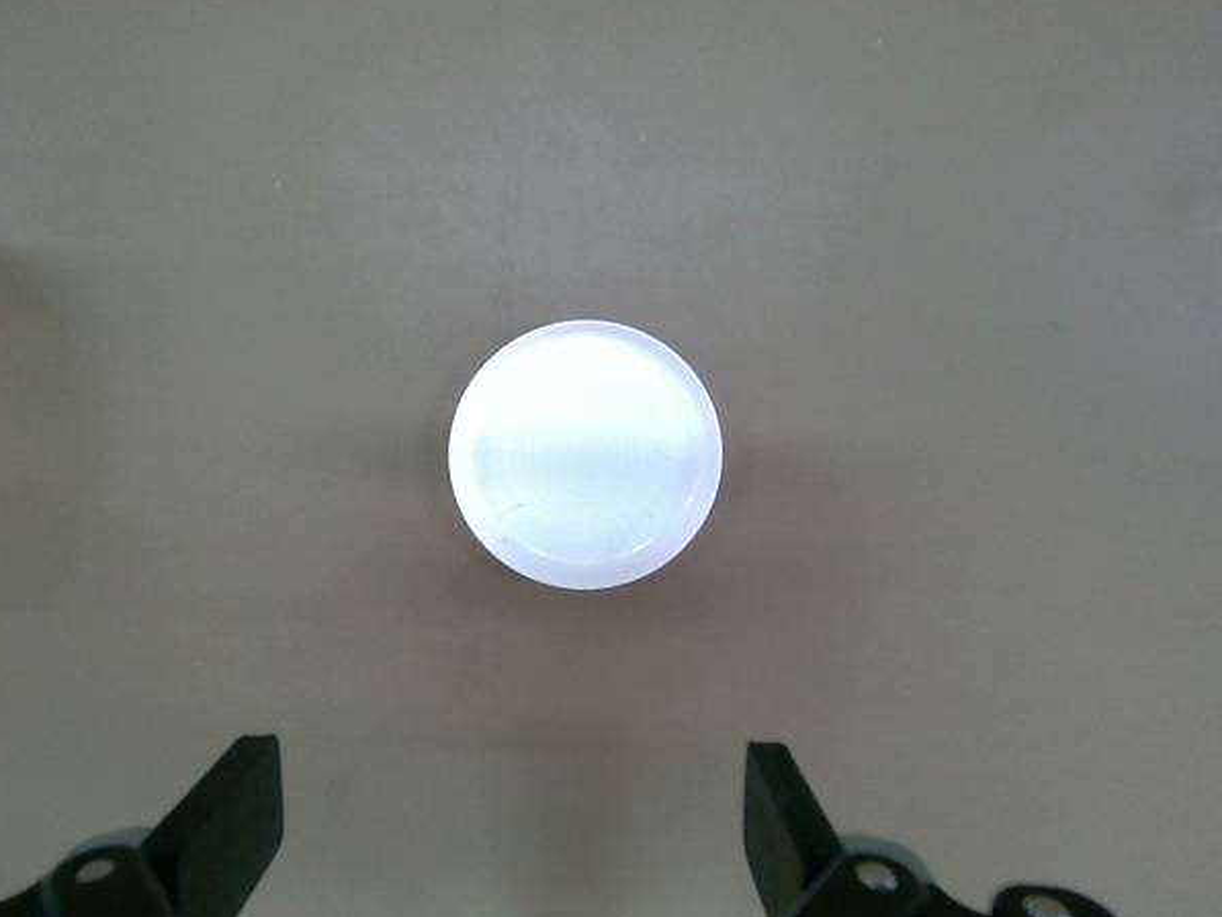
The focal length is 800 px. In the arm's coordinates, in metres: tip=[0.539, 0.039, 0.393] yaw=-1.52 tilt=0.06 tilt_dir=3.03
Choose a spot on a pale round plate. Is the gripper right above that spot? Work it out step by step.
Pale round plate: pixel (588, 437)
Where the gripper would land: (556, 458)
Gap right in the picture ≈ 0.022 m
Gap up in the picture ≈ 0.015 m
Picture right, in the arm's axes = (cos(yaw), sin(yaw)) = (cos(-1.52), sin(-1.52)) = (0.051, -0.999)
Picture up, in the arm's axes = (-sin(yaw), cos(yaw)) = (0.999, 0.051)
Move = gap right × picture right + gap up × picture up = 0.022 × (0.051, -0.999) + 0.015 × (0.999, 0.051) = (0.016, -0.021) m
Goal = tip + move = (0.539, 0.039) + (0.016, -0.021) = (0.555, 0.018) m
Length of the move = √(0.016² + (-0.021)²) = 0.026 m
Lined up (within 0.02 m)? 0.026 ≥ 0.02, so no
